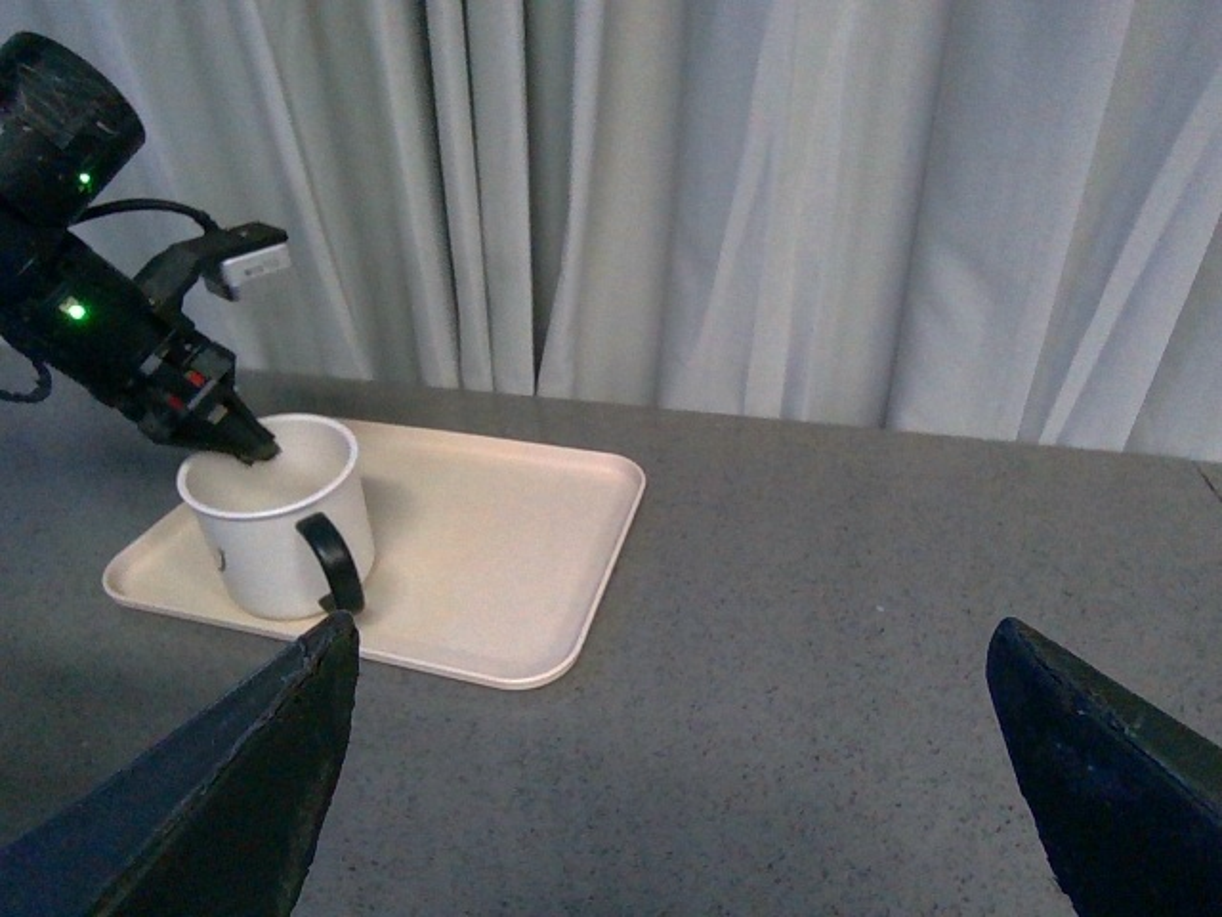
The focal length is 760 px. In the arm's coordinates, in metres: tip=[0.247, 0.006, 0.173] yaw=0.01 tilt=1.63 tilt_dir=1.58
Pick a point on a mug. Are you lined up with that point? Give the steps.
Mug: at (268, 516)
Where the gripper would land if lowered straight down: below the picture
Offset right in the picture ≈ -0.187 m
Offset up in the picture ≈ 0.257 m
Picture right, in the arm's axes = (cos(yaw), sin(yaw)) = (cos(0.01), sin(0.01)) = (1.000, 0.010)
Picture up, in the arm's axes = (-sin(yaw), cos(yaw)) = (-0.010, 1.000)
Move = offset right * picture right + offset up * picture up = -0.187 * (1.000, 0.010) + 0.257 * (-0.010, 1.000) = (-0.190, 0.255) m
New position = tip + move = (0.247, 0.006) + (-0.190, 0.255) = (0.057, 0.261) m
Length of the move = sqrt((-0.190)^2 + 0.255^2) = 0.318 m
Lined up (within 0.02 m)? 0.318 >= 0.02, so no
